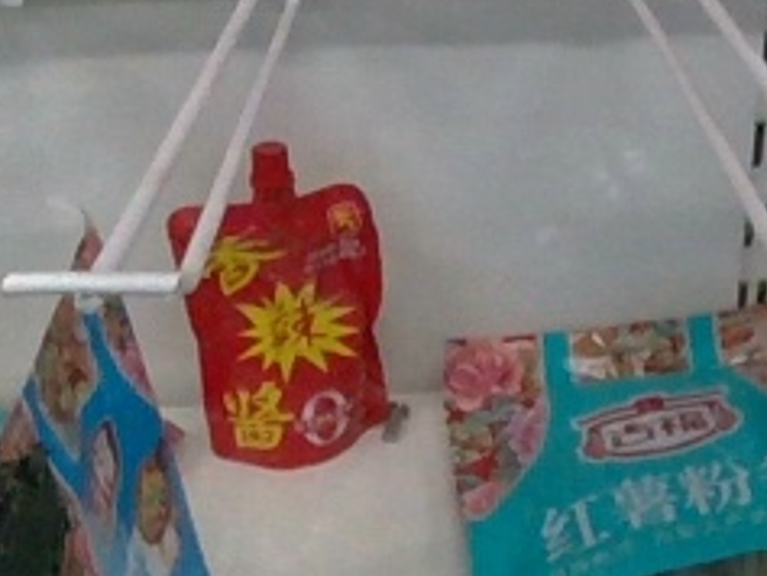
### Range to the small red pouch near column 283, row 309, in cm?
I'd estimate 63.3cm.

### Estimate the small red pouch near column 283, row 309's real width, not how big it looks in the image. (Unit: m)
Something like 0.093m.

